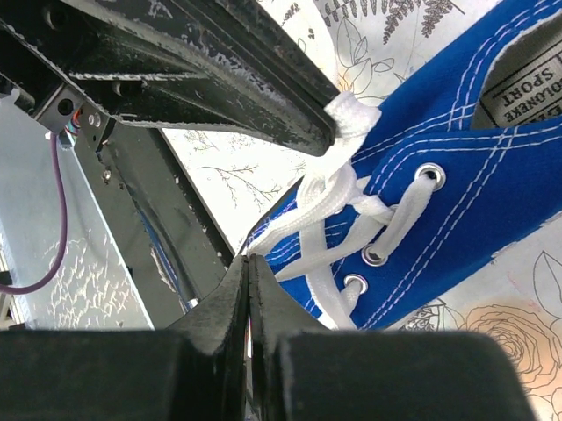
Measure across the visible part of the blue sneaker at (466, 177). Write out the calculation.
Physical size ≈ 6.2 cm
Endpoints: (405, 82), (509, 243)
Size in pixels = sqrt((509 - 405)^2 + (243 - 82)^2) = 192 px
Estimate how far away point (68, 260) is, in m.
0.48
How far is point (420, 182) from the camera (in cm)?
12.1
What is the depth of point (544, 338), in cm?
14.9
